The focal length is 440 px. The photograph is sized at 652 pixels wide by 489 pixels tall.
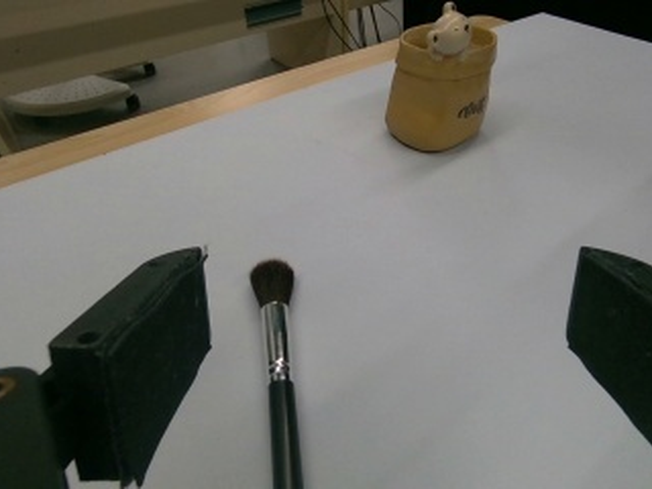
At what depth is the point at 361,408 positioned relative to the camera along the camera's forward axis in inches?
7.92

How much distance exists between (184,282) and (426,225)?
228 millimetres

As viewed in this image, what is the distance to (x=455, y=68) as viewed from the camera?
309 millimetres

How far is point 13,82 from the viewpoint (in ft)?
3.952

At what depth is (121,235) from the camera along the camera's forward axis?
0.299 metres

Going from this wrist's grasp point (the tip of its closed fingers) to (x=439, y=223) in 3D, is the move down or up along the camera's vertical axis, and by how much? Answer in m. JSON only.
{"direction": "up", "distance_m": 0.022}

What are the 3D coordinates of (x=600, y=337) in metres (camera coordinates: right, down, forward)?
(0.052, 0.018, 0.082)

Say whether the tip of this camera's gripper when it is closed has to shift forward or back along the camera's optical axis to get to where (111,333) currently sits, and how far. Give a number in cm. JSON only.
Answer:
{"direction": "back", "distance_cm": 4.7}

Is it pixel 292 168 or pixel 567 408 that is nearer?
pixel 567 408

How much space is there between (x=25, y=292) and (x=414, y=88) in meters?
0.291

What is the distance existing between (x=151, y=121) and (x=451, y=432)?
0.413 metres

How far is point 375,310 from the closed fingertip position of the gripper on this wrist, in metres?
0.133

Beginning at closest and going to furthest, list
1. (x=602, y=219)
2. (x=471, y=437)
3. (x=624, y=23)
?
(x=471, y=437), (x=602, y=219), (x=624, y=23)

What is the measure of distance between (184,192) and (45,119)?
1.824 metres

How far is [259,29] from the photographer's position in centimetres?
151.2

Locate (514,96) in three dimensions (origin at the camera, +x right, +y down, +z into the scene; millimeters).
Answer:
(184, -145, 424)

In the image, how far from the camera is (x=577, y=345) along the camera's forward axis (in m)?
0.089

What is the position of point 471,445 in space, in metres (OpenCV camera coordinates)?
(0.062, 0.086, 0.186)

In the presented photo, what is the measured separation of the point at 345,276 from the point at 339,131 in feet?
0.566

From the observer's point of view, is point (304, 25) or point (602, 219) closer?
point (602, 219)

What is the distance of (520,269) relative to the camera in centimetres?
25.8

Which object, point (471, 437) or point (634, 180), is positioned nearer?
point (471, 437)

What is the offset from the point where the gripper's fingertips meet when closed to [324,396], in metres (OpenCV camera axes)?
(-0.014, 0.064, 0.094)

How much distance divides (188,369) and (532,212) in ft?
0.889

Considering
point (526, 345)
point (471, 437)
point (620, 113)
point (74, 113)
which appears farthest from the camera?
point (74, 113)

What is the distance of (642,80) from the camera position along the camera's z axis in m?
0.439

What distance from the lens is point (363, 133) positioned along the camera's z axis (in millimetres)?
384
